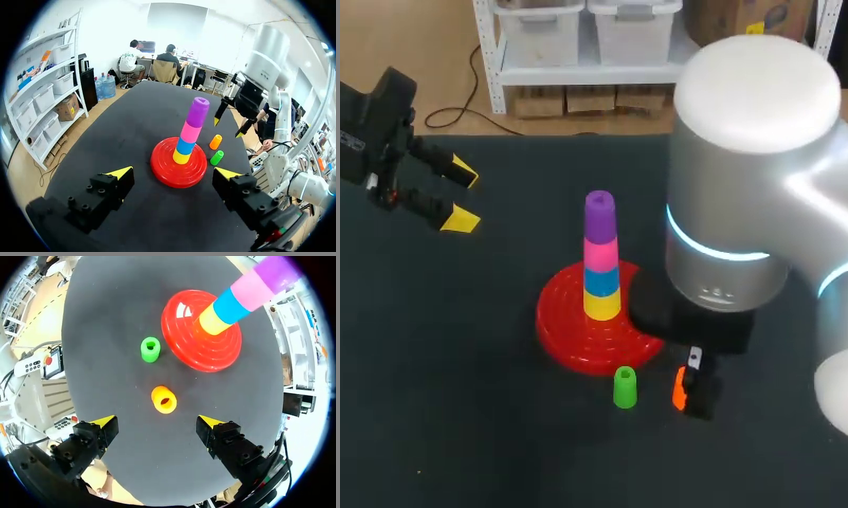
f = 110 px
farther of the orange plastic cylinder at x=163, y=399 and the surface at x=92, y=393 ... The surface at x=92, y=393
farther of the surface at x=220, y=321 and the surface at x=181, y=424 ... The surface at x=181, y=424
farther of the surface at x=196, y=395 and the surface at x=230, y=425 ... The surface at x=196, y=395
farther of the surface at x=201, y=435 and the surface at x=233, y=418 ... The surface at x=233, y=418
